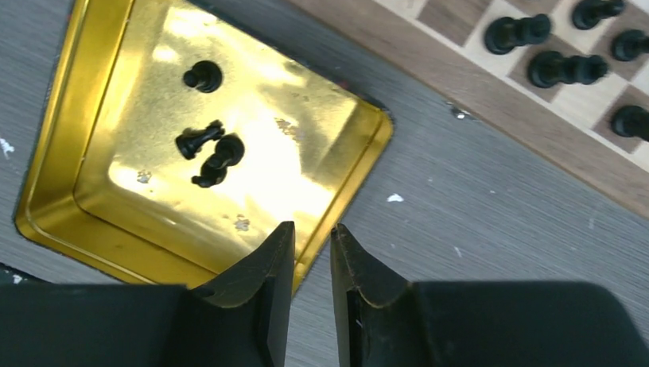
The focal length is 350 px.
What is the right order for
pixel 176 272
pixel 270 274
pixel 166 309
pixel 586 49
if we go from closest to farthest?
1. pixel 166 309
2. pixel 270 274
3. pixel 586 49
4. pixel 176 272

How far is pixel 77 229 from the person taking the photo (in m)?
0.226

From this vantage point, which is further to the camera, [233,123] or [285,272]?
[233,123]

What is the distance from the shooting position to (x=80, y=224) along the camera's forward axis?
233 millimetres

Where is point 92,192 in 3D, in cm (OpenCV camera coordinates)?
(-16.8, 0.7, 24.3)

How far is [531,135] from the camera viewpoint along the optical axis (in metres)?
0.205

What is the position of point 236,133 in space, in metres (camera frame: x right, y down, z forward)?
(-0.059, -0.034, 0.230)

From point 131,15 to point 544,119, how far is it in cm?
25.5

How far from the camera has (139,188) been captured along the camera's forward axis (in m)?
0.242

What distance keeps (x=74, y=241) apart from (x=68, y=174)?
0.047 m

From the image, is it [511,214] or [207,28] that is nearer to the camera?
[207,28]

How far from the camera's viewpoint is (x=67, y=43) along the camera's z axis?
16.9 centimetres

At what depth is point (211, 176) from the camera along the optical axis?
22.6 centimetres

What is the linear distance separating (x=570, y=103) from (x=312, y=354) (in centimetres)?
25.9

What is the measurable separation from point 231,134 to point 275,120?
0.031m

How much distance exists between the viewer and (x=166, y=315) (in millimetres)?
32

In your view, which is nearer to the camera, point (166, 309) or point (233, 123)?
point (166, 309)

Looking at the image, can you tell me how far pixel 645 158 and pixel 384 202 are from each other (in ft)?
0.513

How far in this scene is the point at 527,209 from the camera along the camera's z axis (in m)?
0.246

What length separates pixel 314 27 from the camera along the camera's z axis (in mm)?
212

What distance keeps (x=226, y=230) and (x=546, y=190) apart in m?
0.229

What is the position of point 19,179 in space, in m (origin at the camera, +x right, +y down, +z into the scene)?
(-0.225, -0.003, 0.245)

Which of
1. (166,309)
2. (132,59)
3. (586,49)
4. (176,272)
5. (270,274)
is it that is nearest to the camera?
(166,309)
